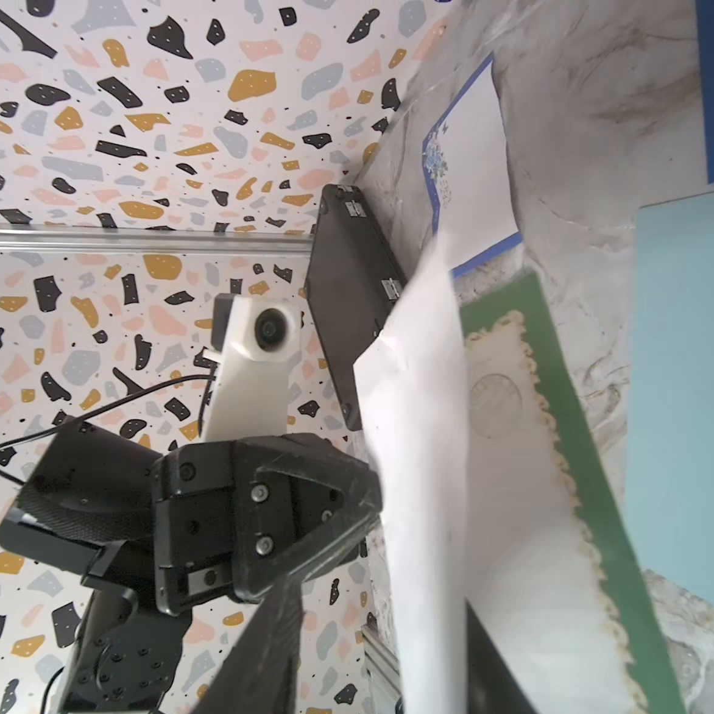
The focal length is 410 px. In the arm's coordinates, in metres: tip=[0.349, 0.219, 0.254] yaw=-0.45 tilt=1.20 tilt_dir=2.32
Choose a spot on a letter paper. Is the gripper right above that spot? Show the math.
Letter paper: pixel (518, 443)
Going straight down, the gripper lands at: (548, 547)
Error right in the image ≈ -0.013 m
Error up in the image ≈ 0.025 m
Image right, in the arm's axes = (cos(yaw), sin(yaw)) = (cos(-0.45), sin(-0.45)) = (0.900, -0.435)
Image up, in the arm's axes = (-sin(yaw), cos(yaw)) = (0.435, 0.900)
Move = error right * image right + error up * image up = -0.013 * (0.900, -0.435) + 0.025 * (0.435, 0.900) = (-0.001, 0.028) m
New position = tip + move = (0.349, 0.219) + (-0.001, 0.028) = (0.348, 0.247) m
Length of the move = sqrt((-0.001)^2 + 0.028^2) = 0.028 m
Lined up (within 0.02 m)? 0.028 >= 0.02, so no
